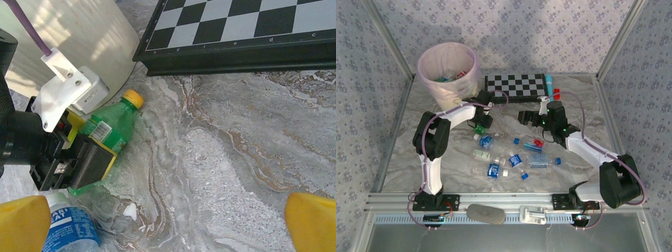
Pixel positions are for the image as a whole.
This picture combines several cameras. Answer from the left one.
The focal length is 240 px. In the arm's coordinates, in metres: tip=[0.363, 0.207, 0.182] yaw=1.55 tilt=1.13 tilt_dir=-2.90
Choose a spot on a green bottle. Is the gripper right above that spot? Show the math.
Green bottle: pixel (108, 129)
Where the gripper would land: (258, 247)
Offset right in the image: about -0.144 m
Offset up in the image: about 0.141 m
Image right, in the arm's axes = (cos(yaw), sin(yaw)) = (cos(1.55), sin(1.55)) = (0.021, 1.000)
Image up, in the arm's axes = (-sin(yaw), cos(yaw)) = (-1.000, 0.021)
Move = offset right * image right + offset up * image up = -0.144 * (0.021, 1.000) + 0.141 * (-1.000, 0.021) = (-0.144, -0.141) m
New position = tip + move = (0.363, 0.207) + (-0.144, -0.141) = (0.219, 0.066) m
Distance to move = sqrt((-0.144)^2 + (-0.141)^2) = 0.202 m
Lined up (within 0.02 m)? 0.202 >= 0.02, so no
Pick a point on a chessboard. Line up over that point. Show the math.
Chessboard: pixel (256, 12)
Where the gripper would land: (258, 247)
Offset right in the image: about 0.066 m
Offset up in the image: about 0.240 m
Image right, in the arm's axes = (cos(yaw), sin(yaw)) = (cos(1.55), sin(1.55)) = (0.021, 1.000)
Image up, in the arm's axes = (-sin(yaw), cos(yaw)) = (-1.000, 0.021)
Move = offset right * image right + offset up * image up = 0.066 * (0.021, 1.000) + 0.240 * (-1.000, 0.021) = (-0.239, 0.071) m
New position = tip + move = (0.363, 0.207) + (-0.239, 0.071) = (0.124, 0.278) m
Distance to move = sqrt((-0.239)^2 + 0.071^2) = 0.249 m
Already lined up (within 0.02 m)? 0.249 >= 0.02, so no
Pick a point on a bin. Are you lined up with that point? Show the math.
Bin: pixel (72, 23)
Where the gripper would land: (258, 247)
Offset right in the image: about -0.147 m
Offset up in the image: about 0.259 m
Image right, in the arm's axes = (cos(yaw), sin(yaw)) = (cos(1.55), sin(1.55)) = (0.021, 1.000)
Image up, in the arm's axes = (-sin(yaw), cos(yaw)) = (-1.000, 0.021)
Move = offset right * image right + offset up * image up = -0.147 * (0.021, 1.000) + 0.259 * (-1.000, 0.021) = (-0.262, -0.142) m
New position = tip + move = (0.363, 0.207) + (-0.262, -0.142) = (0.101, 0.065) m
Distance to move = sqrt((-0.262)^2 + (-0.142)^2) = 0.298 m
Lined up (within 0.02 m)? 0.298 >= 0.02, so no
